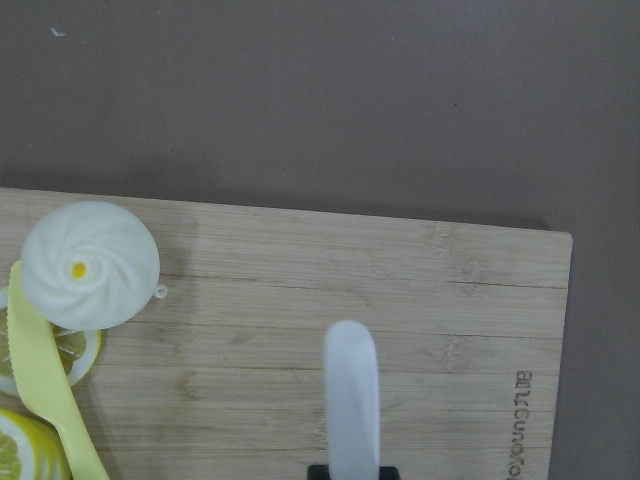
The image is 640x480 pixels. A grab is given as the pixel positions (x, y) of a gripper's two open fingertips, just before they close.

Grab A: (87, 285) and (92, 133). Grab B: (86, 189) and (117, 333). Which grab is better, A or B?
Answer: B

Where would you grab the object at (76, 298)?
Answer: [[71, 181], [129, 341]]

